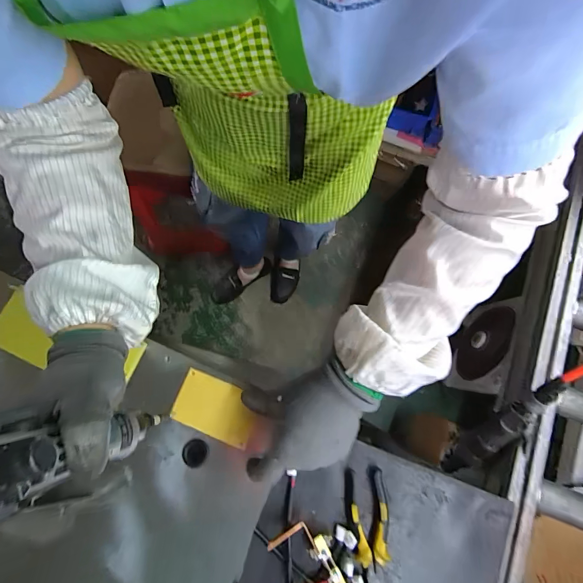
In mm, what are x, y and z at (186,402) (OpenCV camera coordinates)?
(-122, 128, 398)

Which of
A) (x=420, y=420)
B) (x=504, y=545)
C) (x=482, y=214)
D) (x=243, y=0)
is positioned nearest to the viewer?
(x=243, y=0)

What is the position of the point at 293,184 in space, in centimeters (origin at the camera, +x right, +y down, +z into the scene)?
(0.3, -20.1, 64.4)

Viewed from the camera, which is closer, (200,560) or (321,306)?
(200,560)

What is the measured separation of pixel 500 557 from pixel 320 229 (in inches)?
24.96

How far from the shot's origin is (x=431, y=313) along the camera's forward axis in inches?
11.30

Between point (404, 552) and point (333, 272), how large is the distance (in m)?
0.955

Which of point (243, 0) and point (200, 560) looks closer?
point (243, 0)

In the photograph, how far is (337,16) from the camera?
0.197 m

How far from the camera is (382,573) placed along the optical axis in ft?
1.448

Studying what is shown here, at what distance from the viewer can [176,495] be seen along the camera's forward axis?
36.4 cm

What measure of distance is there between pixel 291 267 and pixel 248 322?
257 mm

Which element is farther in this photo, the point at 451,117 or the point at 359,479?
the point at 359,479

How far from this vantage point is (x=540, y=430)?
1.645ft

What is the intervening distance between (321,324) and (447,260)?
0.987m

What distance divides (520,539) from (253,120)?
2.216 ft

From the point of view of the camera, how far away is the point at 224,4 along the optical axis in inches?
8.17

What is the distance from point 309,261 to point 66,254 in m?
1.065

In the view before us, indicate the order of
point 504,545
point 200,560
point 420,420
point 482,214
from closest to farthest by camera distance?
point 482,214 < point 200,560 < point 504,545 < point 420,420

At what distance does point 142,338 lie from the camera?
0.314 meters

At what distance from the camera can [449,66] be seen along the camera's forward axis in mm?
205

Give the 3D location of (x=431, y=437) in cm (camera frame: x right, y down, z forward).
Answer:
(46.0, 48.2, 113.1)

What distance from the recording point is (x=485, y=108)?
7.97 inches
